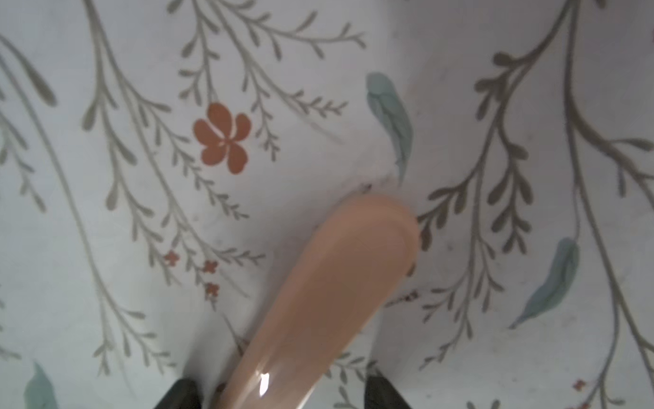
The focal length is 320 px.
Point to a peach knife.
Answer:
(319,317)

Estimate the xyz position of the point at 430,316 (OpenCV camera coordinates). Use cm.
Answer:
(2.7, 2.9, 9.0)

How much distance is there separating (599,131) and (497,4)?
0.037 meters

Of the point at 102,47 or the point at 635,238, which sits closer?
the point at 102,47

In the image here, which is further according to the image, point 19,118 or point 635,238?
point 635,238

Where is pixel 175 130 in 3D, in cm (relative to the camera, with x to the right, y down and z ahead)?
(-3.5, -1.6, 7.0)

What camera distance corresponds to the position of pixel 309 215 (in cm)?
7.9

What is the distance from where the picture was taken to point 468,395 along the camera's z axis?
0.327 ft

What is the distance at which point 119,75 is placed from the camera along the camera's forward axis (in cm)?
6.5

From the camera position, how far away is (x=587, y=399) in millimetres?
106

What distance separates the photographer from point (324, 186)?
0.078 m

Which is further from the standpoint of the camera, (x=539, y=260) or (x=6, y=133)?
(x=539, y=260)

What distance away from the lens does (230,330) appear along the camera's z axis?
0.083 metres

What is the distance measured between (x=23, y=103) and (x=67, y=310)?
0.050m

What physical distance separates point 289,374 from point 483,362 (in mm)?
57

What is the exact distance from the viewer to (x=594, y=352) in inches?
3.98

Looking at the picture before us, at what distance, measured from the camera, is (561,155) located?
83mm
